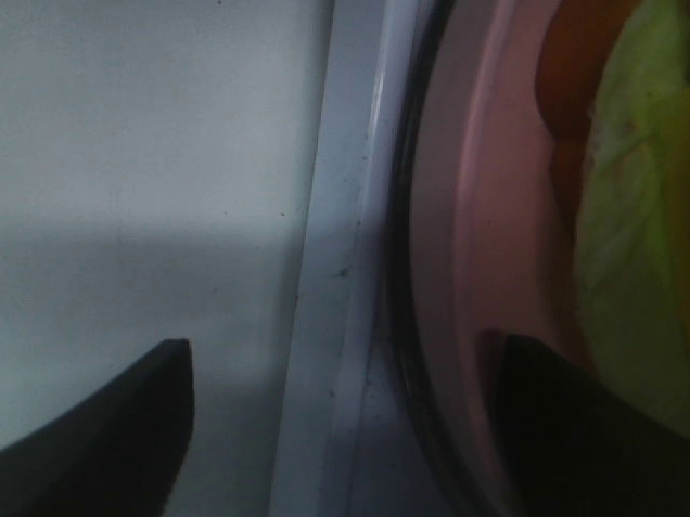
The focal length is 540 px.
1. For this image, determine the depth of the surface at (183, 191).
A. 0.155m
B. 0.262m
A.
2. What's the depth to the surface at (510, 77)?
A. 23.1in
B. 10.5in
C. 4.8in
C.
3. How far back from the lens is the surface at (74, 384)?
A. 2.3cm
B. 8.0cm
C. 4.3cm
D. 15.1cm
D.
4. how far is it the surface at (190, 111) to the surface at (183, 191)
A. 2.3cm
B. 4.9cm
A.
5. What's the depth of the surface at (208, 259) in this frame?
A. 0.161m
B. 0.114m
A.
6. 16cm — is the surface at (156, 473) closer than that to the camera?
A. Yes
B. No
A.
